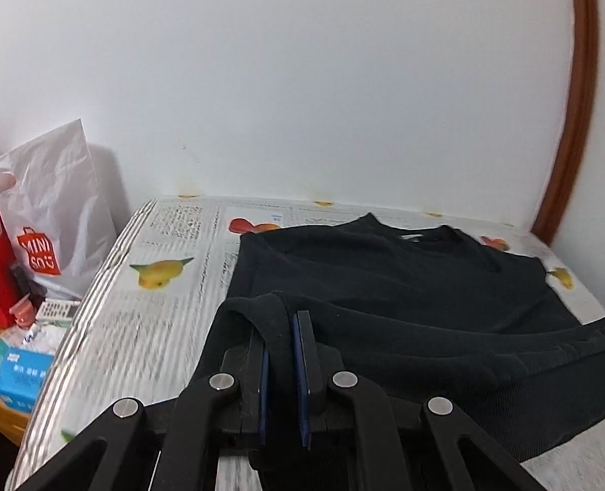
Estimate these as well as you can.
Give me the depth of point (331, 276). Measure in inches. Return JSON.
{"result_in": 14.5}
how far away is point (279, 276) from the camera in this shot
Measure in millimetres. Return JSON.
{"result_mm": 358}
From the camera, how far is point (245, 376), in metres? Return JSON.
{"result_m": 0.080}
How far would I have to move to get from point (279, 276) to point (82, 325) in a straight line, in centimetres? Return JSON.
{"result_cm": 23.0}
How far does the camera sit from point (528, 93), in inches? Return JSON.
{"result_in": 18.9}
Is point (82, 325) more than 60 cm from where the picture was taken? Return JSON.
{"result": false}
